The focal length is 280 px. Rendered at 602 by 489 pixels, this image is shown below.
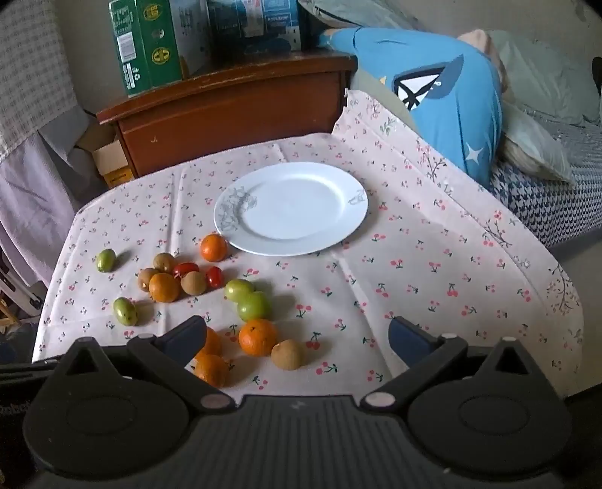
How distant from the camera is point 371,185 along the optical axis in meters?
0.403

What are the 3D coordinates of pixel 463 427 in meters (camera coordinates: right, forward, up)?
(0.034, 0.042, -0.036)

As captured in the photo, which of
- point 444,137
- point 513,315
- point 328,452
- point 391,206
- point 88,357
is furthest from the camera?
point 391,206

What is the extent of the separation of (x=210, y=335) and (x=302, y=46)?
0.647 m

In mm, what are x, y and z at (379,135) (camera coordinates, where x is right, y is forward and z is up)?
(131, 404, 185)

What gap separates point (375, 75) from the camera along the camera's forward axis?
14.66 inches

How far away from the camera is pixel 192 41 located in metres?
0.410

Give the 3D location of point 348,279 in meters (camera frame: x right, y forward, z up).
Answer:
(0.053, 0.284, -0.028)

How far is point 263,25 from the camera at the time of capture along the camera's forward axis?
50.2 cm

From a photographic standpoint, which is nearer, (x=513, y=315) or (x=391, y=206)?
(x=513, y=315)

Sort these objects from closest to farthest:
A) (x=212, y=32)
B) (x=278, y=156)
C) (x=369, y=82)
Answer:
(x=369, y=82) < (x=278, y=156) < (x=212, y=32)

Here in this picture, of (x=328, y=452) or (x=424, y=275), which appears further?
(x=424, y=275)

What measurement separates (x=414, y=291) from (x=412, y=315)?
0.100ft

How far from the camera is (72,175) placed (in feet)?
1.648

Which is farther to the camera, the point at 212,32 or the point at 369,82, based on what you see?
the point at 212,32

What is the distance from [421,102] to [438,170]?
3.52 inches

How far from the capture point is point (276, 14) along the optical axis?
476mm

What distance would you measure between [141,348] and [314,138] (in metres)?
0.504

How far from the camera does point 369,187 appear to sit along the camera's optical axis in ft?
1.315

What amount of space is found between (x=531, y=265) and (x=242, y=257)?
33.2cm

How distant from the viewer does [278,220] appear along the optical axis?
35.4cm

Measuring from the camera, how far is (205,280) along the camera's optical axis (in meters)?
0.284

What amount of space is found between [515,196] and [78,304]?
2.152 feet
